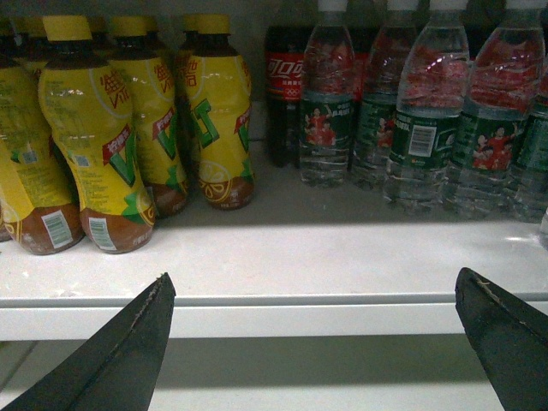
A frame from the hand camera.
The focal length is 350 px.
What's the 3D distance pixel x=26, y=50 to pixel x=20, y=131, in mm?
About 106 millimeters apart.

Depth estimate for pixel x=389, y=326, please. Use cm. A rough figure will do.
Roughly 29 centimeters.

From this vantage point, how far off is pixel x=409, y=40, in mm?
Roughly 357 millimeters from the viewpoint.

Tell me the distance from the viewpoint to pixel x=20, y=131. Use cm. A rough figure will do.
It's roughly 27 centimeters from the lens.

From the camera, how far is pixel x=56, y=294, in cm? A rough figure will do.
Roughly 29 centimeters from the viewpoint.

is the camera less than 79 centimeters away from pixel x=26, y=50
Yep.

